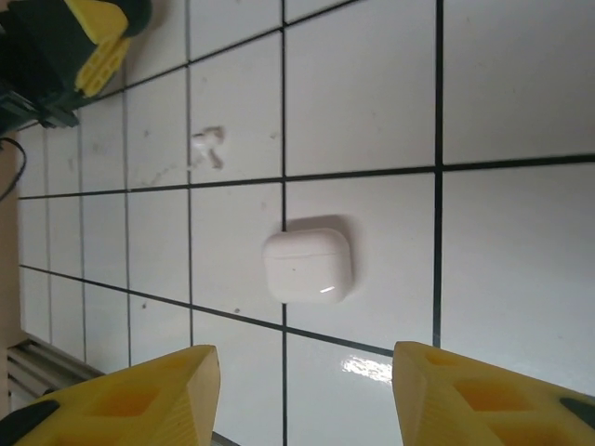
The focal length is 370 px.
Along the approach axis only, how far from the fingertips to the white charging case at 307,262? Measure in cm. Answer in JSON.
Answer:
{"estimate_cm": 11.6}
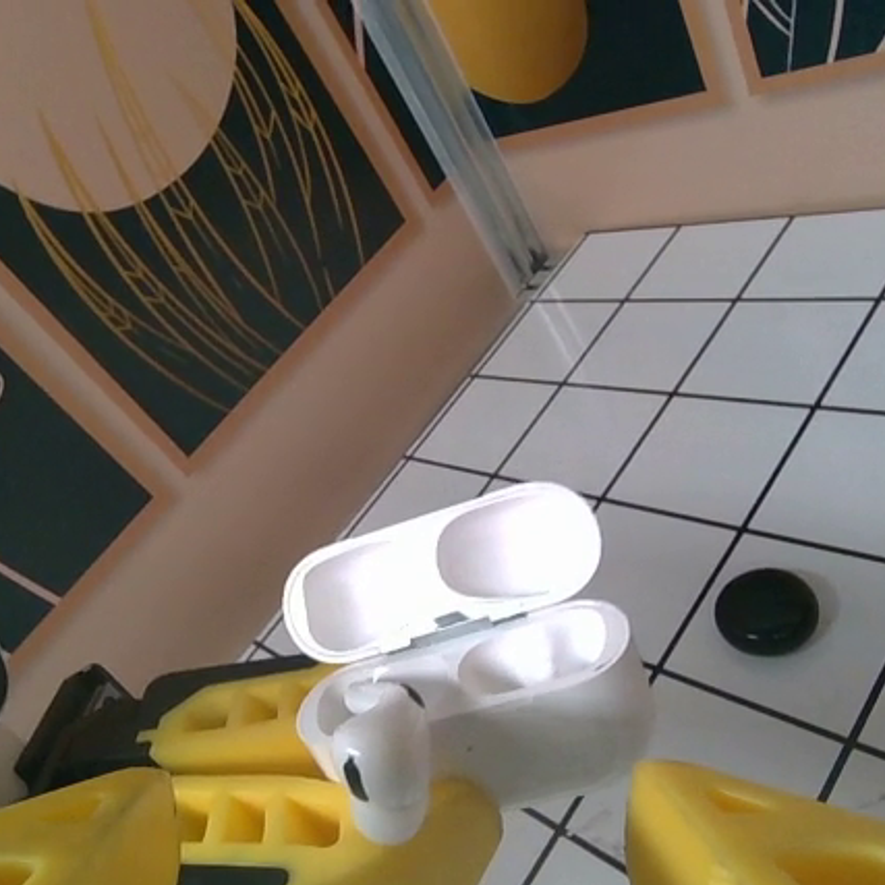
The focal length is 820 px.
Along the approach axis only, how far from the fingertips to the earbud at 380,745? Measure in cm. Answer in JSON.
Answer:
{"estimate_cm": 2.5}
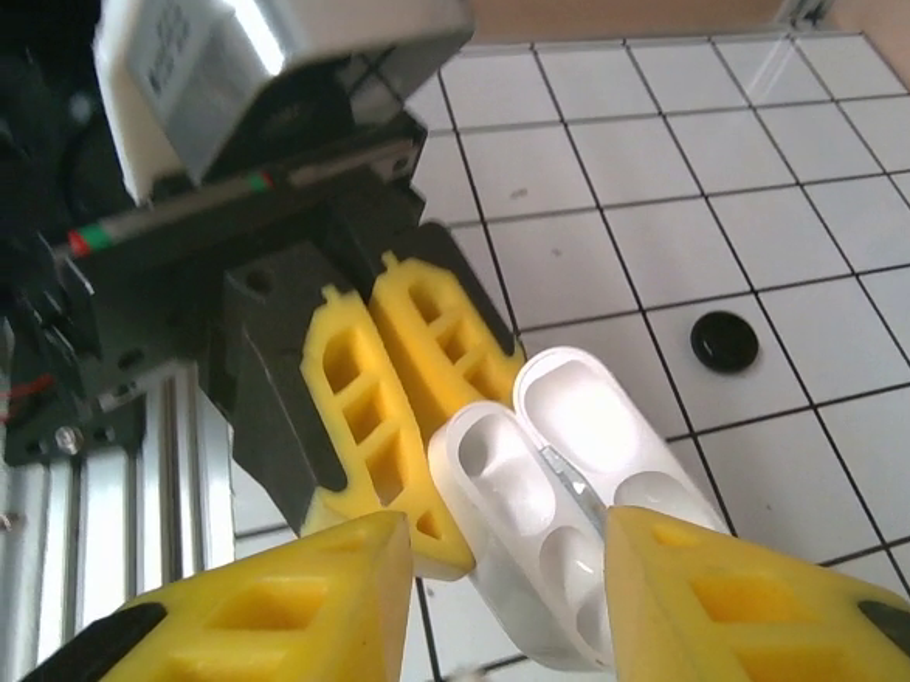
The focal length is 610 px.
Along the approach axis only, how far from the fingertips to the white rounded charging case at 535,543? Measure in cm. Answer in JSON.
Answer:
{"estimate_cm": 1.9}
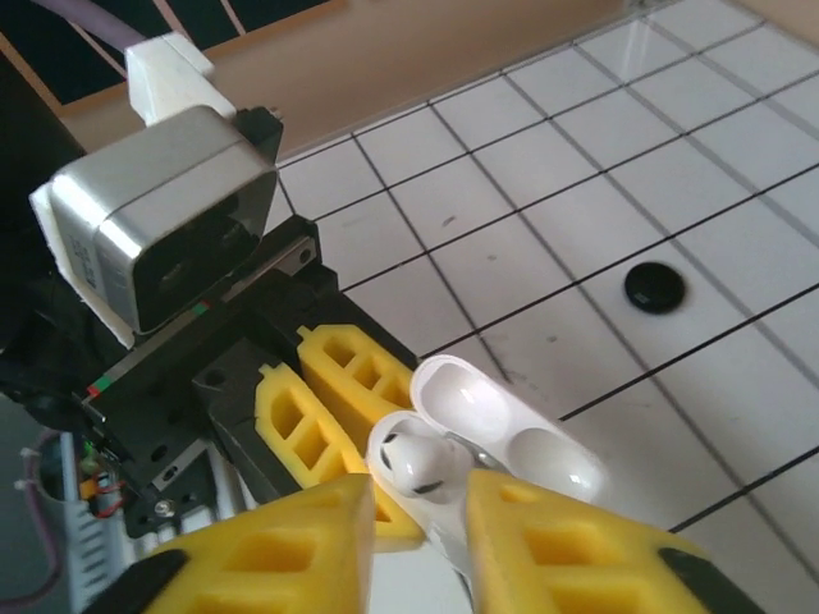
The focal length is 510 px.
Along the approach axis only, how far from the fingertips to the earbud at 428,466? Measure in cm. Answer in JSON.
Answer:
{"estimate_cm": 2.6}
